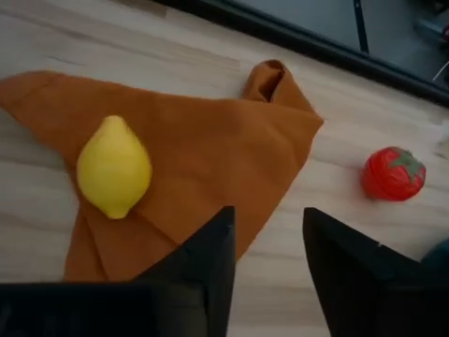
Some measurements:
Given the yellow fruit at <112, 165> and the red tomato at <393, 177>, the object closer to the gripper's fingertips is the yellow fruit.
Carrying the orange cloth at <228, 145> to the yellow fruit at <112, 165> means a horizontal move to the left in the frame.
